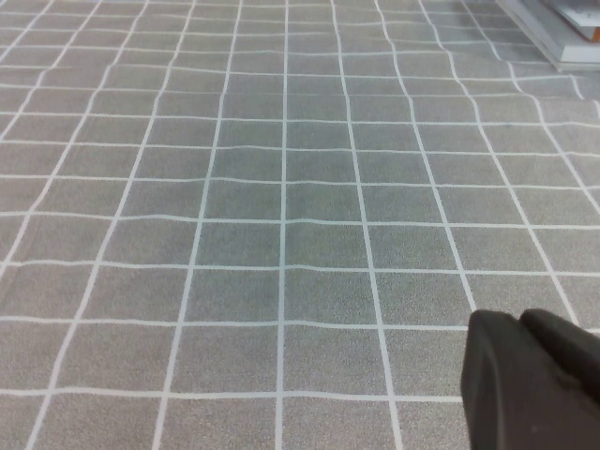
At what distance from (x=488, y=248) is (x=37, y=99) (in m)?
0.345

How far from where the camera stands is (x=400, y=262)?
293 millimetres

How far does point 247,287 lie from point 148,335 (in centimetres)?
5.2

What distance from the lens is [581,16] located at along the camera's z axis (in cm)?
45.4

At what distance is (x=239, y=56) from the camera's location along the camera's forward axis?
0.482 metres

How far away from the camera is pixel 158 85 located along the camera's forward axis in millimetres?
447

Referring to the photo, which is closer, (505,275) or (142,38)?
(505,275)

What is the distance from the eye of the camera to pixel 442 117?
400 millimetres

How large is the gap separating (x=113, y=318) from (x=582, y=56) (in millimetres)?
389

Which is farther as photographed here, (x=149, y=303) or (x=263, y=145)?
(x=263, y=145)

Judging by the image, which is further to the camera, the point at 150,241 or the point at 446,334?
the point at 150,241

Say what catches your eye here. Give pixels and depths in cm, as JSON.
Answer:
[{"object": "grey checked tablecloth", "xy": [282, 187], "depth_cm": 34.6}]

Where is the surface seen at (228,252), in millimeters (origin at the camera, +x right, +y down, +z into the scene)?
(-39, 12, 304)

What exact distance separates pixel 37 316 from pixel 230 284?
3.66 inches

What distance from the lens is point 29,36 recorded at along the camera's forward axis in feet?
1.709

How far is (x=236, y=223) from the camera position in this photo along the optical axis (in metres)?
0.322

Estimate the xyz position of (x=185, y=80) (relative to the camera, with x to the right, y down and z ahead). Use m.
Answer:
(-0.093, -0.119, 0.453)

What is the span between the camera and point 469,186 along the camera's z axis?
0.340m
